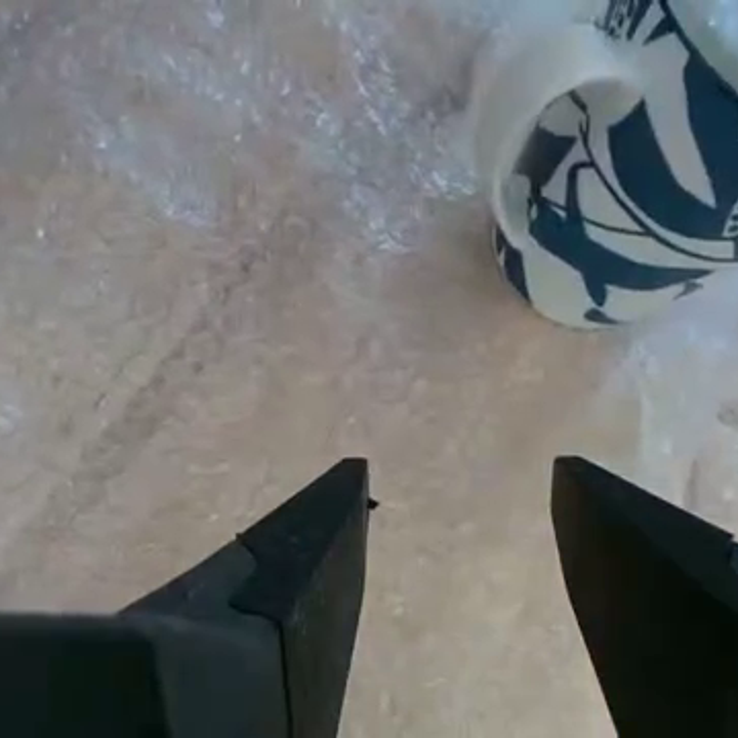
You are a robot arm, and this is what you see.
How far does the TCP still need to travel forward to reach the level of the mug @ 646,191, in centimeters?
8 cm
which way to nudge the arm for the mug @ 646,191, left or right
right
